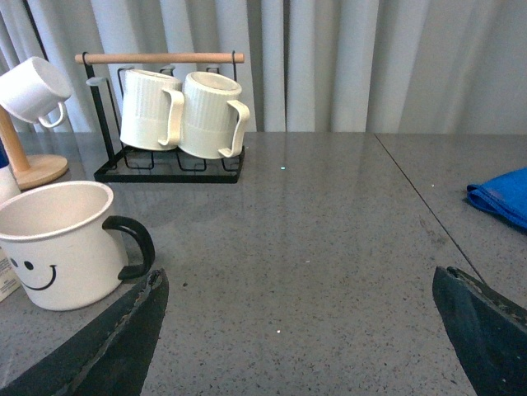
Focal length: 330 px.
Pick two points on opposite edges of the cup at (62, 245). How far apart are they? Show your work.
Real size ~ 11.9 cm
Opposite edges: (49, 184), (76, 308)
Size in pixels = sqrt((76 - 49)**2 + (308 - 184)**2) = 127 px
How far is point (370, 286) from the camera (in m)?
0.311
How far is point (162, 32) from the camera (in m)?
0.654
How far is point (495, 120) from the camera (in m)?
0.710
